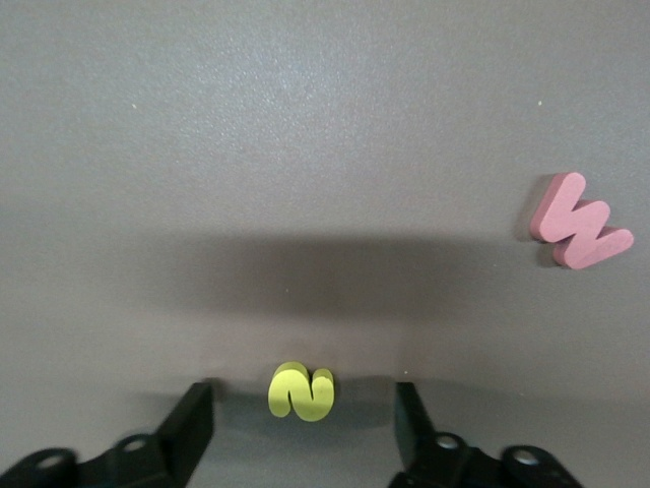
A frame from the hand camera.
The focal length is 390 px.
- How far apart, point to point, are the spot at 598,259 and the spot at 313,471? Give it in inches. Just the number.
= 5
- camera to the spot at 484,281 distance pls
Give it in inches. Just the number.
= 6
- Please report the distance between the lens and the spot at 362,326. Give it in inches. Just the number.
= 6
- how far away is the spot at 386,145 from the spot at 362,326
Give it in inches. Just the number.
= 3
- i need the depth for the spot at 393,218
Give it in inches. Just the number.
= 6
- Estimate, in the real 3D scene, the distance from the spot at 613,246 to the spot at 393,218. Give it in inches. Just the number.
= 3
